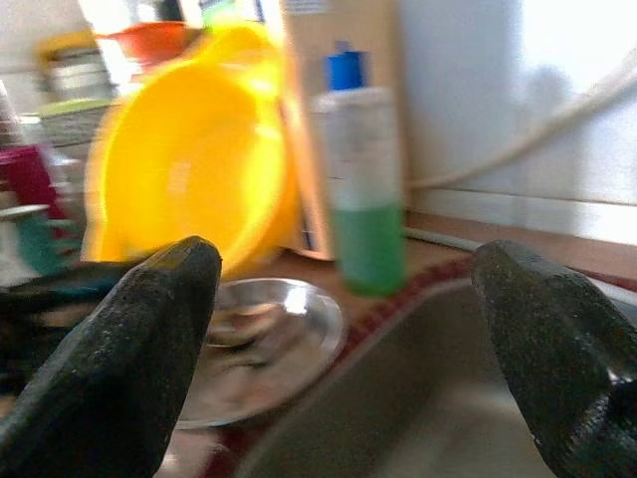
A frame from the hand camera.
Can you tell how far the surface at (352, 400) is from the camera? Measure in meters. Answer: about 0.315 m
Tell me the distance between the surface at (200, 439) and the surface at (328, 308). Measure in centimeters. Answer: about 12.9 cm
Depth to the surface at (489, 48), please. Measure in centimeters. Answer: about 38.8 cm
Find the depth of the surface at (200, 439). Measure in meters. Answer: about 0.247 m
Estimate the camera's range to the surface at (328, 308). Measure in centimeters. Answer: about 32.0 cm
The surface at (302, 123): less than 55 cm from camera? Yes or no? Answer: yes
